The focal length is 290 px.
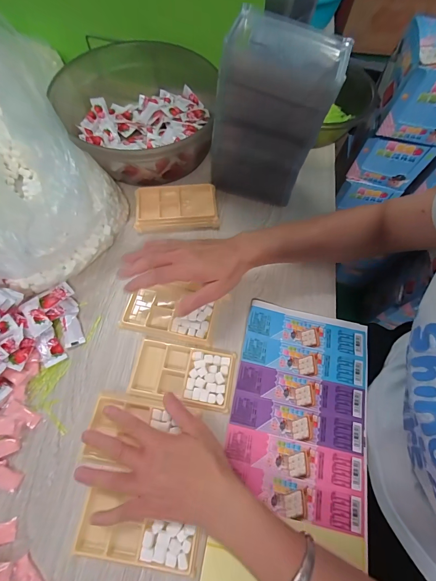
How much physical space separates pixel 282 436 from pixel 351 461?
88 millimetres

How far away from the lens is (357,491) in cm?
34.7

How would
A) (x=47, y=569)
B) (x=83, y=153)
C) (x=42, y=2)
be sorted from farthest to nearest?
1. (x=42, y=2)
2. (x=83, y=153)
3. (x=47, y=569)

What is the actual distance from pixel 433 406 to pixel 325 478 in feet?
0.580

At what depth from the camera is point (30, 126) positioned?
45.7cm

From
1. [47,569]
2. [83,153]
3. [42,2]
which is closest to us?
[47,569]

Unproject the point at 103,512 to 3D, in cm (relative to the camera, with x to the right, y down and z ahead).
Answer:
(-11.9, 23.2, 30.7)

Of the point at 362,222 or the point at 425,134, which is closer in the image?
the point at 362,222

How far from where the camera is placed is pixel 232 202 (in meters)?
0.526

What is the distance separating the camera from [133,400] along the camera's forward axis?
37.6 cm

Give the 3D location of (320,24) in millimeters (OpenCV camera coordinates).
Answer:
(266, -690, 734)

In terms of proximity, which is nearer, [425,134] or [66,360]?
[66,360]

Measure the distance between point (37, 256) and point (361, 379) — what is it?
451 millimetres

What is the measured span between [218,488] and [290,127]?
43.1cm

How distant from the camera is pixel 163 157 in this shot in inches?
17.87

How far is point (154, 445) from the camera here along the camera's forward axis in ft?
1.025

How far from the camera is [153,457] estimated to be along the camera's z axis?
0.306 metres

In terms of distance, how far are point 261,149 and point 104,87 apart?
433mm

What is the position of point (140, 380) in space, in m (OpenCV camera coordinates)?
(-0.104, 0.121, 0.390)

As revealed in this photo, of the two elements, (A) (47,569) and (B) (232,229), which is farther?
(B) (232,229)

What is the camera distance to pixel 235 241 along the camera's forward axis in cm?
37.6

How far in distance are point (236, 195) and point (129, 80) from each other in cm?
36.8

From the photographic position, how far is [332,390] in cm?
39.3
